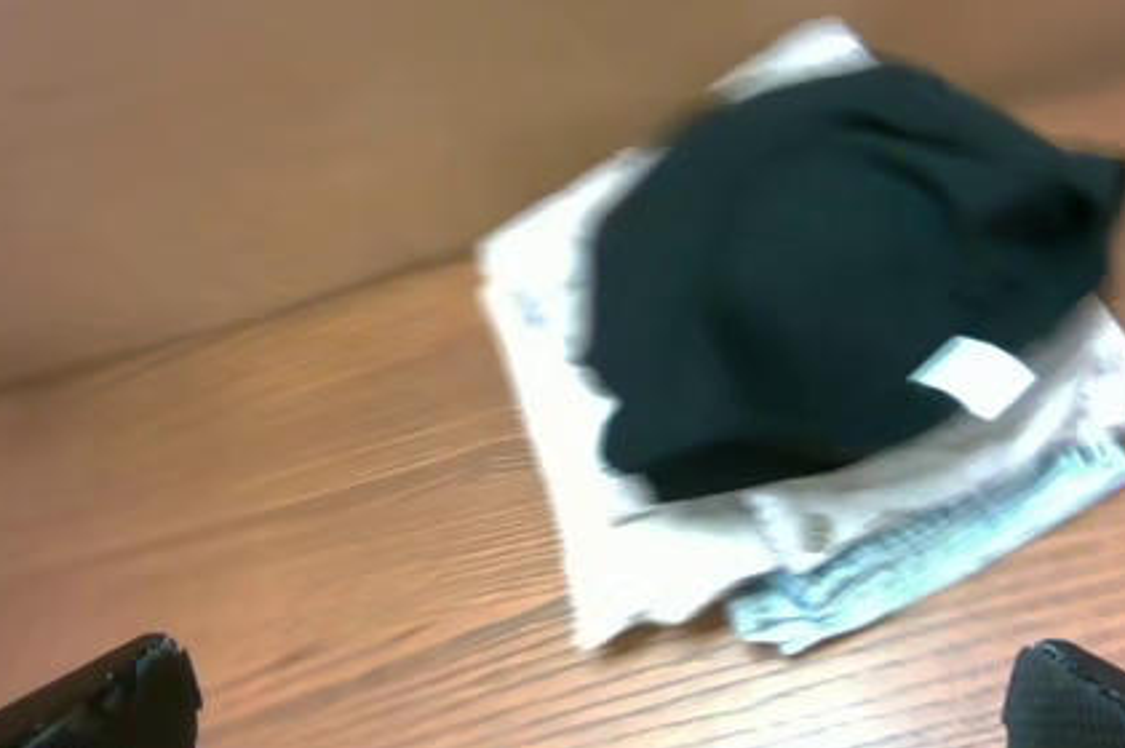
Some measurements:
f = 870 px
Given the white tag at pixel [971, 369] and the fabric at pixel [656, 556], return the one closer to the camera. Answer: the white tag
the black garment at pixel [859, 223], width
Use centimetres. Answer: 21.9 cm
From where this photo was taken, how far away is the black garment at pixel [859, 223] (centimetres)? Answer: 35.7 cm
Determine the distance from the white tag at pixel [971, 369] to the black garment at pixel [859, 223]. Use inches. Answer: 2.9 in
